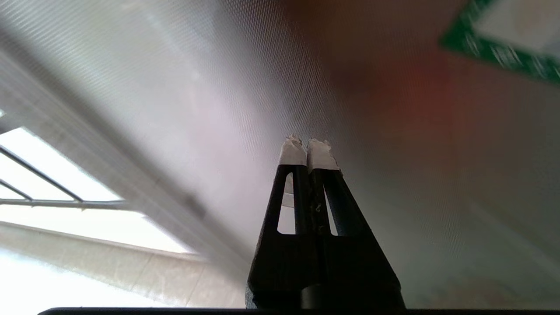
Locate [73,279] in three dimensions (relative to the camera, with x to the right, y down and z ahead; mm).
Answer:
(-1756, 1030, 2339)

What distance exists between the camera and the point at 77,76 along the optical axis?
2.646 feet

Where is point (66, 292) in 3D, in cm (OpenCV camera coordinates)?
(-176.1, 111.0, 226.7)

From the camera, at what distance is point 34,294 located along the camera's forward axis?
2.456m

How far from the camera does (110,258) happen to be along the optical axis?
7.538ft

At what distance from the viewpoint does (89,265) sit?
2.370m

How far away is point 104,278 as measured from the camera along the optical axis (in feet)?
7.106

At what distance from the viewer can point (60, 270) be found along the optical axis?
2518 mm

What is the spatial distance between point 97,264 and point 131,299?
2.192 ft

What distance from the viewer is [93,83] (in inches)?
31.35

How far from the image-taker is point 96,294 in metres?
2.095

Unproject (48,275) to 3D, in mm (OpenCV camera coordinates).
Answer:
(-2152, 1094, 2553)

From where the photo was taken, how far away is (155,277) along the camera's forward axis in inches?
76.16
